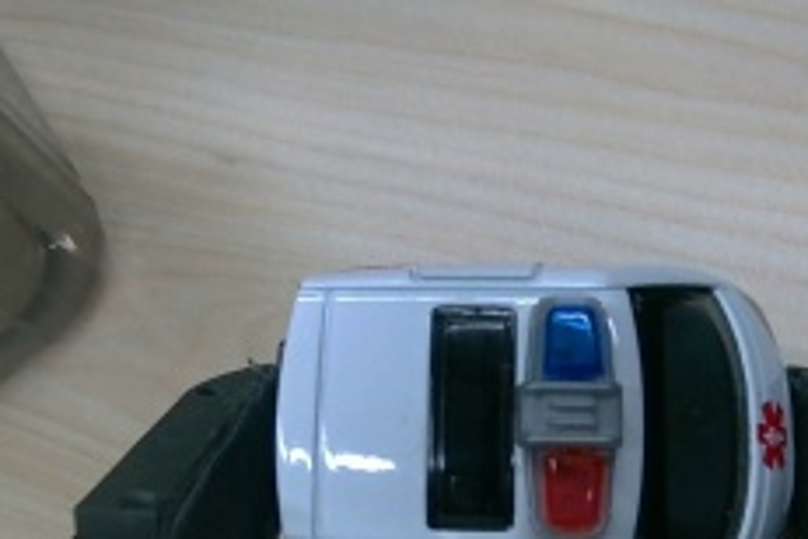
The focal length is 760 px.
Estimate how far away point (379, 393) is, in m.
0.077
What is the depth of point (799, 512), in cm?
8.6
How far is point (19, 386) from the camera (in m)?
0.180
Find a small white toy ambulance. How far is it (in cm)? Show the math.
Position in the image: (631, 477)
Edge pixels: (277, 434), (791, 447)
Size in the image = sqrt((791 - 277)^2 + (447 - 434)^2) = 514 px
Physical size ≈ 5.3 cm
Distance from the camera = focal length * physical size / size in the image = 760 * 5.3 / 514 = 7.8 cm
